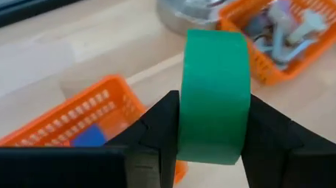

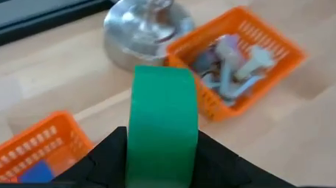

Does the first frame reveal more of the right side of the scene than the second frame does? no
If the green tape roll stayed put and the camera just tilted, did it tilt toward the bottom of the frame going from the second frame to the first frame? yes
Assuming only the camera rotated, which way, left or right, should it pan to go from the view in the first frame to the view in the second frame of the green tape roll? right
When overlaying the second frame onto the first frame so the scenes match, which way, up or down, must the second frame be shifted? up
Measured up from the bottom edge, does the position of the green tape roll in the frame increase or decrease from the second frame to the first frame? increase
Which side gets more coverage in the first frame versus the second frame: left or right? left
